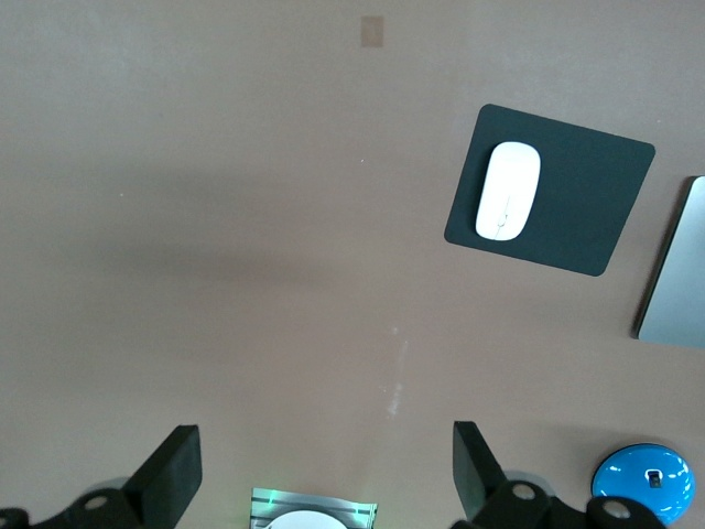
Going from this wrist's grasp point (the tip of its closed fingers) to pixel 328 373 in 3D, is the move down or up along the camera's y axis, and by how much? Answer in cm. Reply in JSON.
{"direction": "down", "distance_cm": 7.9}

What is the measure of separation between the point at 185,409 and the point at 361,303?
0.991 ft

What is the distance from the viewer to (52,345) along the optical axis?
0.583m

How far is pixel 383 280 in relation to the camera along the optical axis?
539 millimetres

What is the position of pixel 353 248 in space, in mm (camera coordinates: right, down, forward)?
(-4, -26, 527)

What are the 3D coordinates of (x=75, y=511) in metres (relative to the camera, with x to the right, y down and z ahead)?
(-0.067, 0.058, 0.100)

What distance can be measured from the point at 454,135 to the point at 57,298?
54.6cm

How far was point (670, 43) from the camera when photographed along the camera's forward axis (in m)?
0.447

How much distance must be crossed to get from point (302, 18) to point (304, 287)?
30.4 centimetres

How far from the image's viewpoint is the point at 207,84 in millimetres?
473

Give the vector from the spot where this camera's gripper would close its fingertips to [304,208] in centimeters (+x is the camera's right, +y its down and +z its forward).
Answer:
(-5.1, -13.5, 34.9)

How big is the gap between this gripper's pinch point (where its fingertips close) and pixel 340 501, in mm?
572

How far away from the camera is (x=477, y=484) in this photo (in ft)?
0.387

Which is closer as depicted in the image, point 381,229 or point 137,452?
point 381,229

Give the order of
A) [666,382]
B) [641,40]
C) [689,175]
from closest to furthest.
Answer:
[641,40] → [689,175] → [666,382]

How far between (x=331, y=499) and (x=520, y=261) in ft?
1.492

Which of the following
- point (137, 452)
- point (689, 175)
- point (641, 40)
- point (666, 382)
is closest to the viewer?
point (641, 40)

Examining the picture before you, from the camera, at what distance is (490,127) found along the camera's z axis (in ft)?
1.570

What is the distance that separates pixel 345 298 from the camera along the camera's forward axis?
1.798ft

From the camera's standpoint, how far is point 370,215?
20.23 inches

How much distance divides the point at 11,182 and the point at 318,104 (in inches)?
15.20

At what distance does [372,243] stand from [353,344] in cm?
14.1

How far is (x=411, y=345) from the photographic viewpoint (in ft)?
1.858

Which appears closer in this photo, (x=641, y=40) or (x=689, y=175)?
(x=641, y=40)

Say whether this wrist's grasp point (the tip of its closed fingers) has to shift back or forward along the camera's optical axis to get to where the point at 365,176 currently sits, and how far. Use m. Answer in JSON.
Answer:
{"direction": "forward", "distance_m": 0.335}

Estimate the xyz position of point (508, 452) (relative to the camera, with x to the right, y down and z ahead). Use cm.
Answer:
(22.1, 26.5, 61.5)

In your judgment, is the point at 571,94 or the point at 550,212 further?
the point at 550,212
